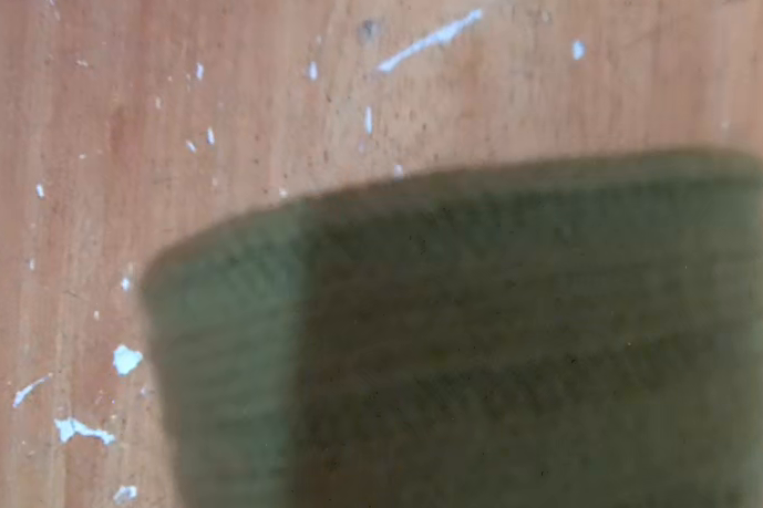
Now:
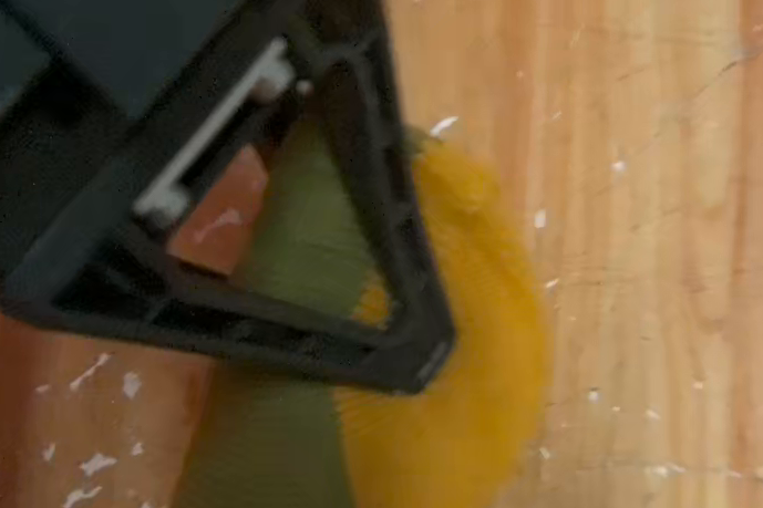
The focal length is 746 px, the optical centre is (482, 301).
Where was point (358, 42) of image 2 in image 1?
moved
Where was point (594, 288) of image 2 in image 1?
out of view
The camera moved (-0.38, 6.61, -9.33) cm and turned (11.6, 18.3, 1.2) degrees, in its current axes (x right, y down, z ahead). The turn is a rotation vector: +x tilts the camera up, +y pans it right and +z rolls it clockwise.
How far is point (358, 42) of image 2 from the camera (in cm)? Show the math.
Match in image 1: it moved, so can't triangulate
Estimated depth ≈ 10.5 cm
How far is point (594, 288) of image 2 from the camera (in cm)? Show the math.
Match in image 1: out of view, so can't triangulate
Estimated depth ≈ 17.7 cm
